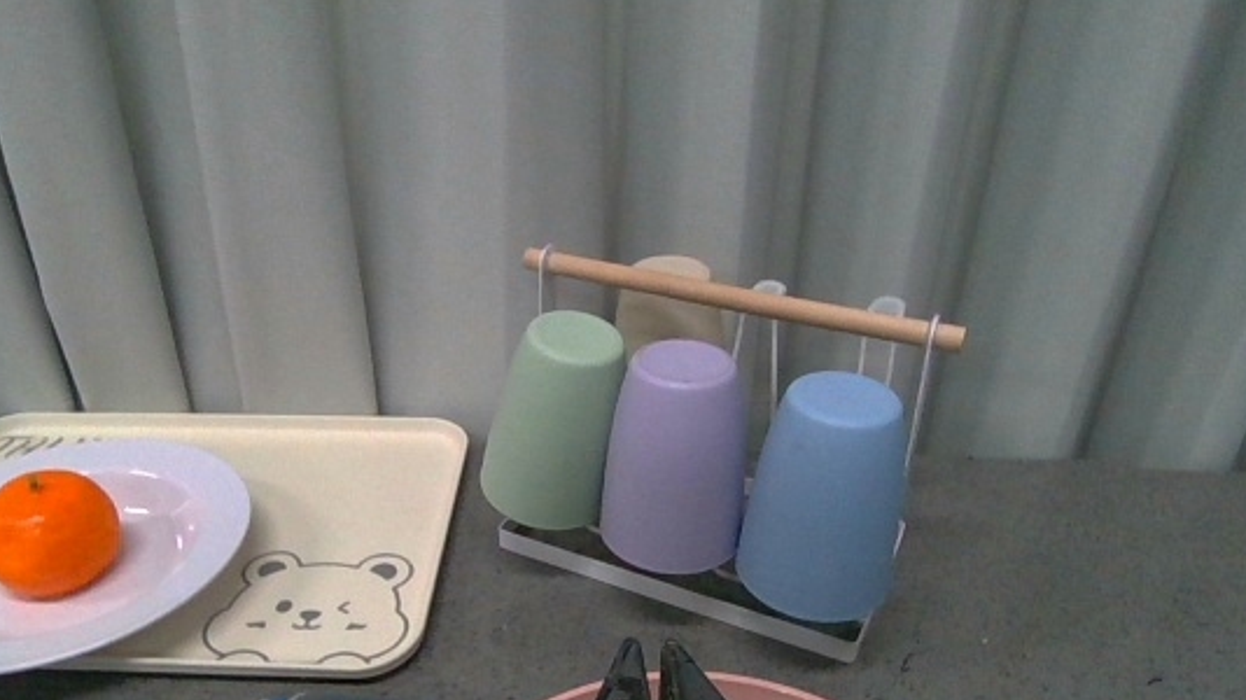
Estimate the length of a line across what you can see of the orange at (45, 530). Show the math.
True size ≈ 7.6 cm
Edge pixels: (1, 486), (95, 580)
Size in the image = sqrt((95 - 1)^2 + (580 - 486)^2) = 133 px
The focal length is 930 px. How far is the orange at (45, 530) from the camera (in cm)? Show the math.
Distance from the camera = focal length * true size / size in the image = 930 * 7.6 / 133 = 53.1 cm
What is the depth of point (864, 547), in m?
0.44
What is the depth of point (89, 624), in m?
0.49
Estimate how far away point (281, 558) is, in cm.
58.9
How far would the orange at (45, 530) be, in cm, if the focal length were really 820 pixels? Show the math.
Distance from the camera = focal length * true size / size in the image = 820 * 7.6 / 133 = 46.9 cm
